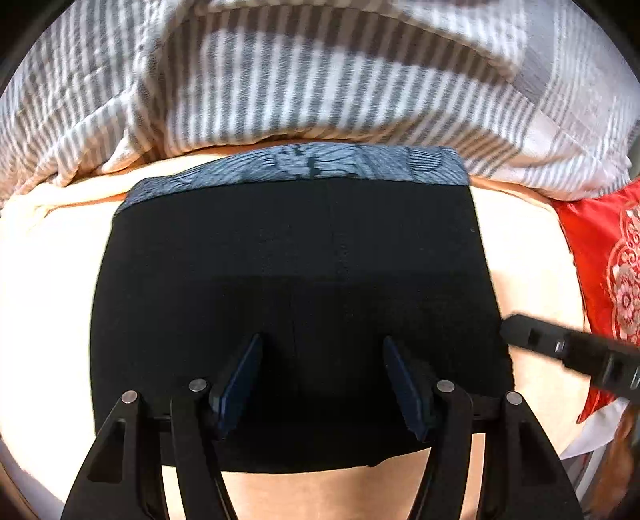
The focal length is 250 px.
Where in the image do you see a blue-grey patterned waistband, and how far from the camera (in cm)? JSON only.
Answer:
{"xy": [304, 166], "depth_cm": 15.4}

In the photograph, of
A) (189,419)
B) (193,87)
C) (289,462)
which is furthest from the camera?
(193,87)

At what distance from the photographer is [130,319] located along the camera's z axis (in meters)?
0.12

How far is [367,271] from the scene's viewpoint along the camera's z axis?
13.6cm

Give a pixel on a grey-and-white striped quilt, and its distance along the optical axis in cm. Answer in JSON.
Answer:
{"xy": [320, 72], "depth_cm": 13.9}

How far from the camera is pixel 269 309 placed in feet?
0.42

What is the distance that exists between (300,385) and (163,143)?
0.24 m

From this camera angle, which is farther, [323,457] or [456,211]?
[456,211]

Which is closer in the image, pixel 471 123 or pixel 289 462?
pixel 289 462

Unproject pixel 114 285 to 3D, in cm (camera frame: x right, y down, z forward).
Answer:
(-14.6, 0.9, 12.7)

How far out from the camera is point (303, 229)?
0.14 m

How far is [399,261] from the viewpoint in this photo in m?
0.14

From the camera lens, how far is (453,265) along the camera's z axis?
139 millimetres

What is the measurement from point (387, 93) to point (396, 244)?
0.12 metres

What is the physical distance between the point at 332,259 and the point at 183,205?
0.11m

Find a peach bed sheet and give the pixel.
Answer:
(48, 288)

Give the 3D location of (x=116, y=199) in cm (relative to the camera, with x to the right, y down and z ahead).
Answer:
(-22.2, -7.8, 18.9)

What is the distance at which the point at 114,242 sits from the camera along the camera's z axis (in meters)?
0.14

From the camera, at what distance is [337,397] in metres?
0.11

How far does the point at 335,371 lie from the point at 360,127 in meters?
0.19
